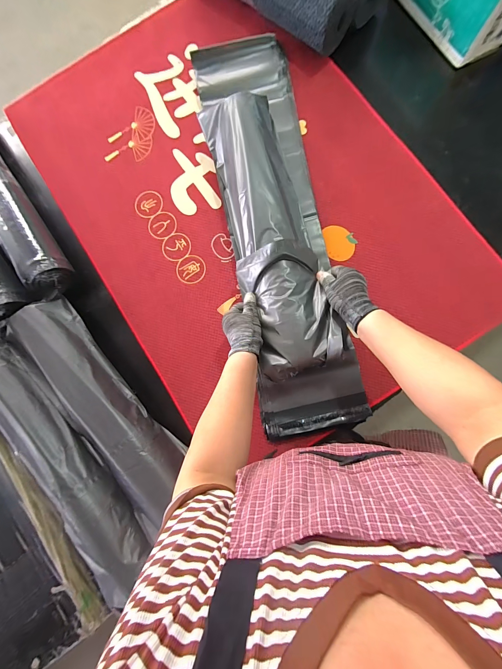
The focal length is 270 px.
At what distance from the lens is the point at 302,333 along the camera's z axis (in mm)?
488

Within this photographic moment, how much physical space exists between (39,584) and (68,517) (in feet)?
0.646

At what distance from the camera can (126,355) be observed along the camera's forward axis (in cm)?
64.0

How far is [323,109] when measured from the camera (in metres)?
0.646

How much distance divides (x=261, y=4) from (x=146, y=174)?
0.459 m

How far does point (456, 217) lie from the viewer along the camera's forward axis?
58.4 centimetres

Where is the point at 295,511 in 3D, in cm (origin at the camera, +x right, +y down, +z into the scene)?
(4.4, 17.6, 26.5)

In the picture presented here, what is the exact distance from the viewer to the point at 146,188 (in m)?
0.659

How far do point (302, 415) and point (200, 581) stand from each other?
37.2cm

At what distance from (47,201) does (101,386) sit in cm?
54.0

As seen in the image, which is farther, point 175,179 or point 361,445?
point 175,179

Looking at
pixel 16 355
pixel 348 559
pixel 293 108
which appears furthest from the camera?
pixel 293 108

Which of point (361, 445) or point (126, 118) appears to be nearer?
point (361, 445)

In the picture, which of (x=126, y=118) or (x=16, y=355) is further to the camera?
(x=126, y=118)

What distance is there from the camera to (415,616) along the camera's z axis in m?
0.174

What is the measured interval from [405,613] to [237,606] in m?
0.115

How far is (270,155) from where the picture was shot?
0.546 m

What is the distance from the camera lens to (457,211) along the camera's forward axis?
23.03 inches

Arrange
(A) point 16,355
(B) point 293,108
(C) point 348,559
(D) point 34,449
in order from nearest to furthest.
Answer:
(C) point 348,559 → (D) point 34,449 → (A) point 16,355 → (B) point 293,108

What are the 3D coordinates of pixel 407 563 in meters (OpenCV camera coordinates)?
(0.121, 0.178, 0.206)

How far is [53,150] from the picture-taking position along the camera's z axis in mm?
656

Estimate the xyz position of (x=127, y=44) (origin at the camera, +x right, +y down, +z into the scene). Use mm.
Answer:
(-313, -735, 675)

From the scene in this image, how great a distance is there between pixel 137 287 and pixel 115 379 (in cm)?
22.0
